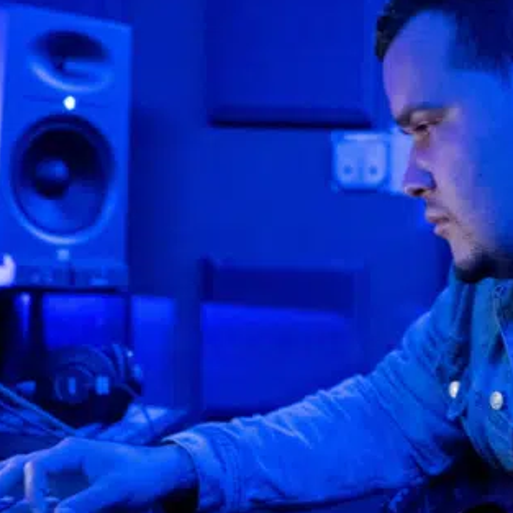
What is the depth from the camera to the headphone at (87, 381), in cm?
161.8
